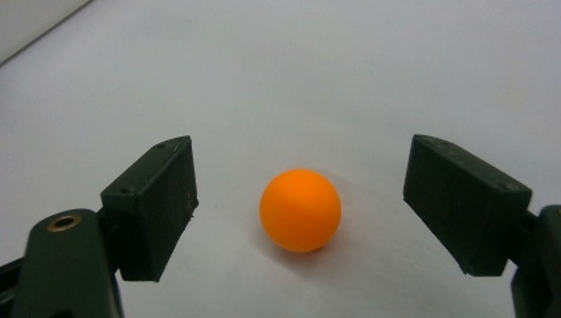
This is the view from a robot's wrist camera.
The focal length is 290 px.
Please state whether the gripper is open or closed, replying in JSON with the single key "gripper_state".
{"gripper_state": "open"}

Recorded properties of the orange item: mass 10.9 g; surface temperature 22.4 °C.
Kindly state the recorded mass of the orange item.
10.9 g

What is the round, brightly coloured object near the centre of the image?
It is an orange ball.

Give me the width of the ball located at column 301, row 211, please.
I'd estimate 3.9 cm.

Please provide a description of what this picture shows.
The picture shows a small orange ball resting on a plain, pale surface between the two dark jaws of a gripper.

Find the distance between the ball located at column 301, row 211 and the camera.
It's roughly 13.2 cm from the lens.

